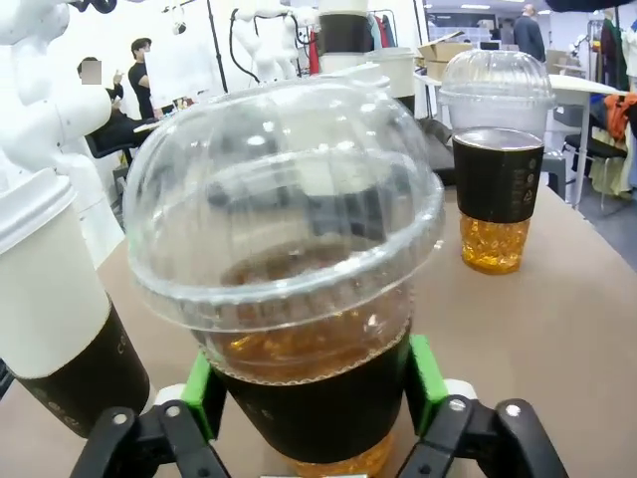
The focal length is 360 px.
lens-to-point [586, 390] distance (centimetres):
16.6
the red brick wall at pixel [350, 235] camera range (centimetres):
Not found
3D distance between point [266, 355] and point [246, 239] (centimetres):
3.0
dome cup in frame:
Y
